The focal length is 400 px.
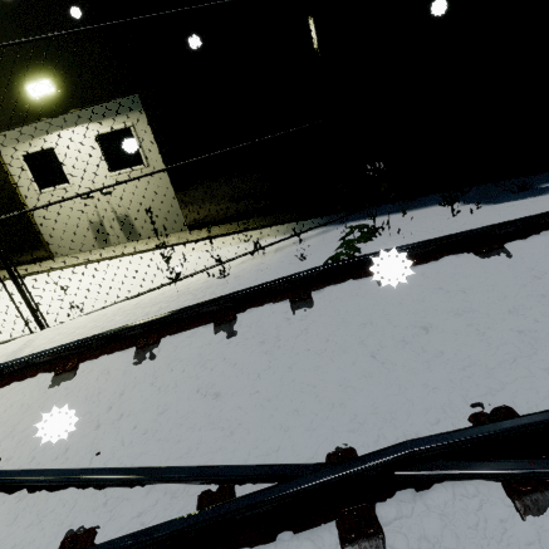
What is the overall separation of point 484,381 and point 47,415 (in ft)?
7.03

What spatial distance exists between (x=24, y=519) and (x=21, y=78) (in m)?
6.95

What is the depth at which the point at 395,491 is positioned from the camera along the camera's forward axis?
183 cm

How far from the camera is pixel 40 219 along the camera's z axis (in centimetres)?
806

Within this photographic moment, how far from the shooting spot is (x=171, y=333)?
3.76 m

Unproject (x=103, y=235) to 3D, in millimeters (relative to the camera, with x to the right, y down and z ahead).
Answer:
(-3299, -784, 8000)

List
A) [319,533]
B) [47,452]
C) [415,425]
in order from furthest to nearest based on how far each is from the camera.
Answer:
[47,452], [415,425], [319,533]

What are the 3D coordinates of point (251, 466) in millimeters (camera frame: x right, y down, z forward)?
(-107, 958, 2104)

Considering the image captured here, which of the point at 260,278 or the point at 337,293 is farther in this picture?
the point at 260,278

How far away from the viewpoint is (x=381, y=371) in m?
2.55

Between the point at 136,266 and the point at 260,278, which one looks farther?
the point at 136,266

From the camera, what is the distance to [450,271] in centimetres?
338

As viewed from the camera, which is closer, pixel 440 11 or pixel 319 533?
pixel 319 533

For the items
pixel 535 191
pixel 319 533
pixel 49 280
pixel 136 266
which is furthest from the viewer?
pixel 49 280

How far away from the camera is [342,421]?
2.28 m

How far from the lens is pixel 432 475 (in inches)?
70.3

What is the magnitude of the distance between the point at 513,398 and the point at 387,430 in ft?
2.20

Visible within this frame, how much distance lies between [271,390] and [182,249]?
15.1 ft

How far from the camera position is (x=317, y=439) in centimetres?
223

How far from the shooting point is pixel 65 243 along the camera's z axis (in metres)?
8.22

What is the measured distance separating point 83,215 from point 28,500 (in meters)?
6.29

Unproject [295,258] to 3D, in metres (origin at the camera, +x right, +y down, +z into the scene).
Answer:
(0.25, -0.20, 4.60)

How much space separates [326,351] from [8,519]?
2.06 meters
